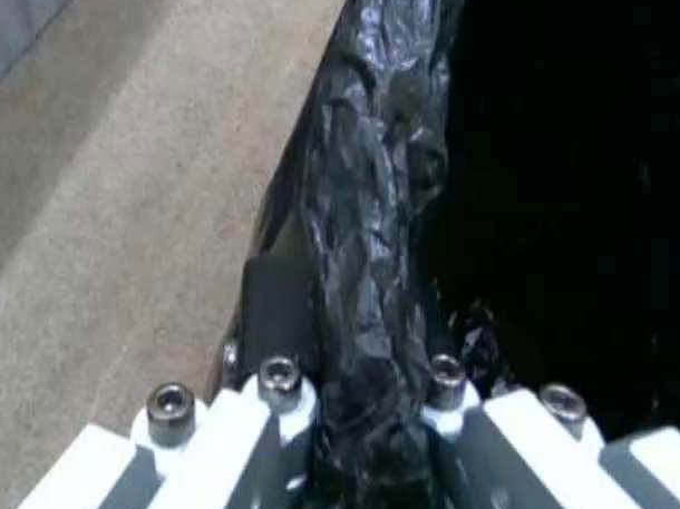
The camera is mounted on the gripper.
What's the camera's distance to the surface at (95, 40)?
A: 259 mm
B: 523 mm
C: 128 mm
Answer: B
the depth at the surface at (134, 345)?
A: 196 mm
B: 416 mm
Answer: B
Could you estimate how far the surface at (34, 18) is from the camera?
A: 495 mm
B: 1013 mm
Answer: A
Depth to the surface at (321, 154), please.
A: 171 mm
B: 113 mm
Answer: B
